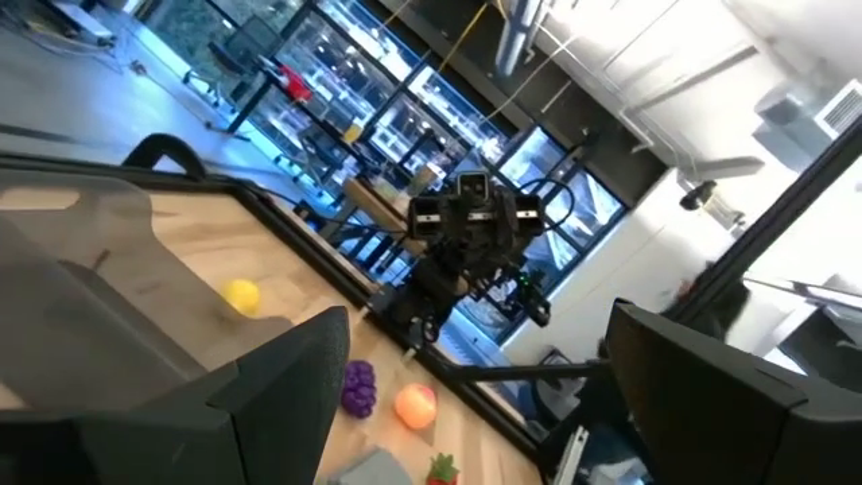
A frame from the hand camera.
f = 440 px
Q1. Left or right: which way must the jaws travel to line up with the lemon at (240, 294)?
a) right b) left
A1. b

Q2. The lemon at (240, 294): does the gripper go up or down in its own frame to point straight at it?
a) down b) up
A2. a

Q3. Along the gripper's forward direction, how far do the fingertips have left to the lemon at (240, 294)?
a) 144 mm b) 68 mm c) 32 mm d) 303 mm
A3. d

